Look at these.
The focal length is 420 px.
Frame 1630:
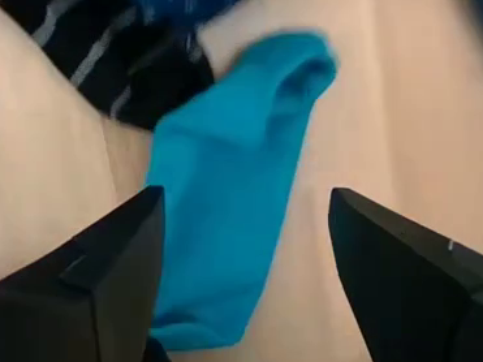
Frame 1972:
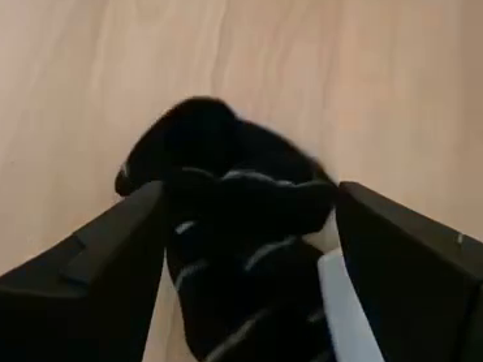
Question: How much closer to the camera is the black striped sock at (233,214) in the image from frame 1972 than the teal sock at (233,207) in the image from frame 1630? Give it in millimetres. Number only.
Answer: 52

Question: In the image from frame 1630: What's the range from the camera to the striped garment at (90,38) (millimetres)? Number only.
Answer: 175

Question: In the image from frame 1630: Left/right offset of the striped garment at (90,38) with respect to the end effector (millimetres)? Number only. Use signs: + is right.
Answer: -63

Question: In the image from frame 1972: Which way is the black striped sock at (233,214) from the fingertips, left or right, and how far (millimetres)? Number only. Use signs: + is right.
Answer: -5

